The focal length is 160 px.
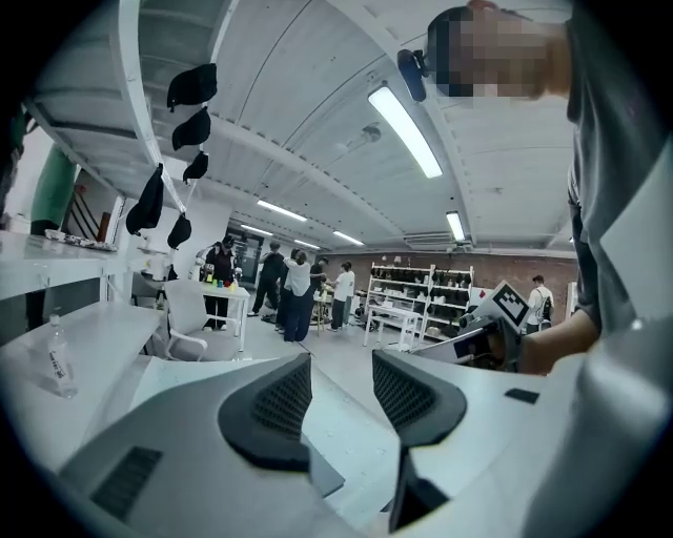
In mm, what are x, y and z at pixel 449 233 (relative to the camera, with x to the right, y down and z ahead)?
(2852, -1003, 3586)

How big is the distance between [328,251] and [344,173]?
10.051 feet

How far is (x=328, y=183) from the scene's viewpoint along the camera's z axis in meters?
2.596

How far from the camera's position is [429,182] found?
2167 mm

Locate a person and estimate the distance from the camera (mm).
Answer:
(294, 294), 2536 mm

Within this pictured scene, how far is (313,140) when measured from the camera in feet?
5.900

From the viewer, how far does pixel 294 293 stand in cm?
254.0

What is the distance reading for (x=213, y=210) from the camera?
3938 millimetres

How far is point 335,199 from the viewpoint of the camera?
334.6cm

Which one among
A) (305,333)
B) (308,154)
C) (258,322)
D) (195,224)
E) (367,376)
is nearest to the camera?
(367,376)

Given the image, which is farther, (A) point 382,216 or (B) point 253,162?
(A) point 382,216

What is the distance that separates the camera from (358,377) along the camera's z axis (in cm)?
176.9

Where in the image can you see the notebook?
(322, 478)

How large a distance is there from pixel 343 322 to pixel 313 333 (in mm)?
1017

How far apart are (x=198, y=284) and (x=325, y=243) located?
167.55 inches

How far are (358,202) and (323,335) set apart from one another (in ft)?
9.314

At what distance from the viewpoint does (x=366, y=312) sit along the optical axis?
4.996m

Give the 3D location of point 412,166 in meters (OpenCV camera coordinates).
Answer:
(1.071, -1.551, 1.953)

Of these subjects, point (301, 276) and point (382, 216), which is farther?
point (382, 216)
